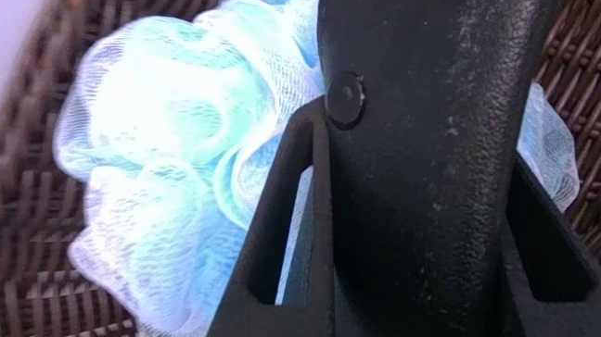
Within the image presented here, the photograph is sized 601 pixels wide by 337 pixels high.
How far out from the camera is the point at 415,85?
0.271ft

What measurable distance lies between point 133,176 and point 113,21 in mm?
65

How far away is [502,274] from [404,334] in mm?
18

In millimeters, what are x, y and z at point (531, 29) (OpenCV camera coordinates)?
(29, -17, 71)

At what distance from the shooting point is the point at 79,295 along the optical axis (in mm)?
222

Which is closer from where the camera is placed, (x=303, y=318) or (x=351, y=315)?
(x=303, y=318)

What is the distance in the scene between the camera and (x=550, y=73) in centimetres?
20.3

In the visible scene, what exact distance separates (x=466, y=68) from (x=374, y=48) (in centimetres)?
1.6

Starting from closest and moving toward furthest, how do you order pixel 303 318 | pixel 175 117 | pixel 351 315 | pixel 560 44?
pixel 303 318, pixel 351 315, pixel 175 117, pixel 560 44

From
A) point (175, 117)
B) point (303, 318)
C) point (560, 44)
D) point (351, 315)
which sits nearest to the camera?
point (303, 318)

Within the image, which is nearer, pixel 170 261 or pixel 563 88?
pixel 170 261

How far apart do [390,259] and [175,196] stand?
6.1cm

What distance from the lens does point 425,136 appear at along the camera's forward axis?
0.082m

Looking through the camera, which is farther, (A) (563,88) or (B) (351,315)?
(A) (563,88)

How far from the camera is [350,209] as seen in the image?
96mm

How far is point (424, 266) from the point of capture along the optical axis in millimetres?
87

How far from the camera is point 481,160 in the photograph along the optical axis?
78mm

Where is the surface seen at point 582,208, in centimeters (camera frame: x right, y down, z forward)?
(9.7, 1.4, 19.8)

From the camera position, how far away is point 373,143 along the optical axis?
0.295 feet

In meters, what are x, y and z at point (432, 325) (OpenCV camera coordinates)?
(0.020, 0.023, 0.088)

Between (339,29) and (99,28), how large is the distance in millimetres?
109

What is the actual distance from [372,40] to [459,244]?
32 mm

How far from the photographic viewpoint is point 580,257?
0.083 meters
